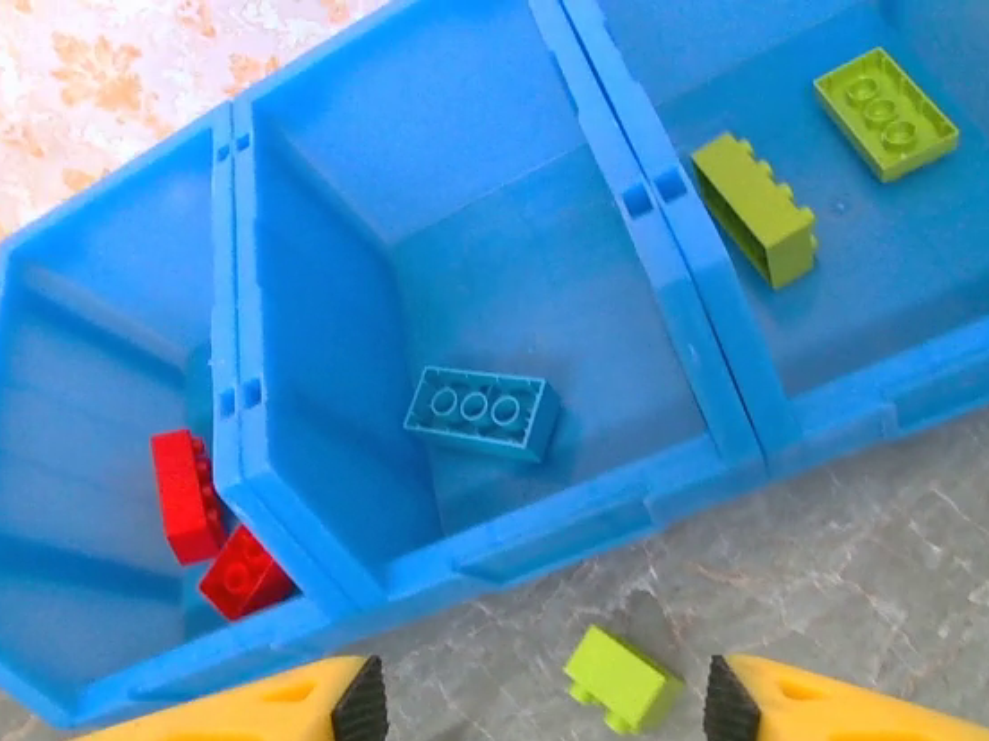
In the camera image, which side of the yellow-green lego @ (900, 133), left or right, is the one nearer the gripper?
A: right B: left
Answer:
B
Does the yellow-green brick @ (756, 210) lie within pixel columns 0 to width / 2?
A: no B: yes
Answer:
A
